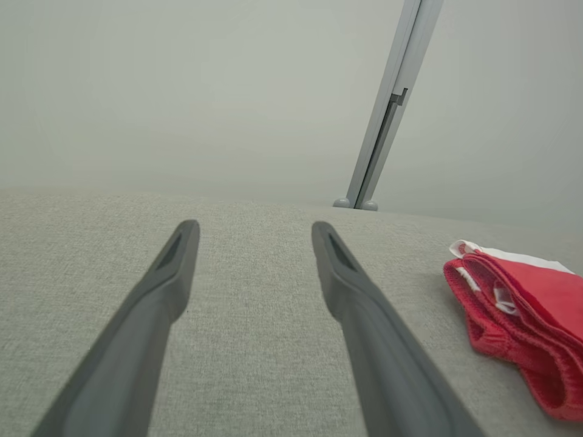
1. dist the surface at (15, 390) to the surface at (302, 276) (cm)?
21.3
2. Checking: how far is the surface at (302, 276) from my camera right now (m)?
0.276
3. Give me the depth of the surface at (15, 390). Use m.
0.154
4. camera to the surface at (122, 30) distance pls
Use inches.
20.1
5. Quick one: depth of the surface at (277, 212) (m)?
0.382
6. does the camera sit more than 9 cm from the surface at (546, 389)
Yep
